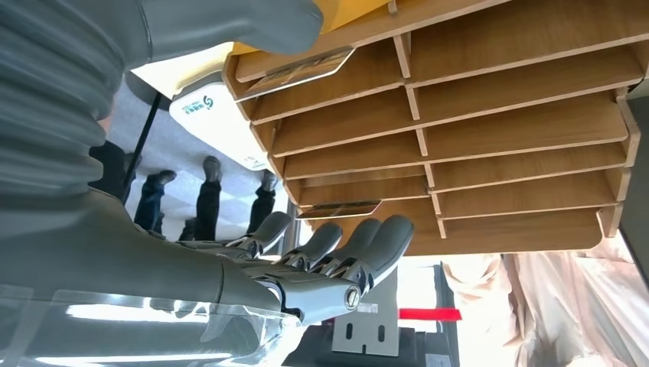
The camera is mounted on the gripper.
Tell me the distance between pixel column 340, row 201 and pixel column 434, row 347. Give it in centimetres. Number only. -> 105.4
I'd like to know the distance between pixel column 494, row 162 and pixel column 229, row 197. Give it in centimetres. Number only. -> 261.1
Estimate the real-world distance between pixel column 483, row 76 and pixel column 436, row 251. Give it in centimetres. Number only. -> 13.1
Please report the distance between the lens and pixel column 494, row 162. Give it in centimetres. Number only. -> 20.5
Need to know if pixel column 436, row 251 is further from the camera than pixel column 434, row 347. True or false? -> false
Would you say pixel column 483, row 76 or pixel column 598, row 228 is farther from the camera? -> pixel column 598, row 228
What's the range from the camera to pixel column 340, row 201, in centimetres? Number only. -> 24.9
